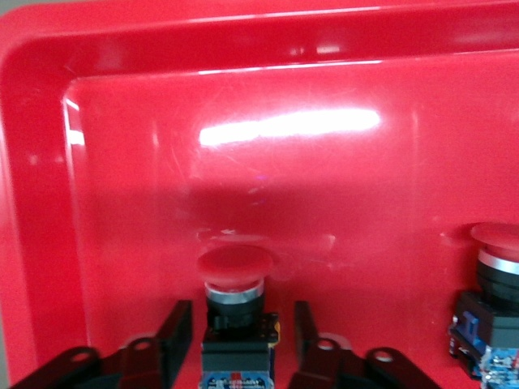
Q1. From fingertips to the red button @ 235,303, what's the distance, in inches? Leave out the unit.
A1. 0.9

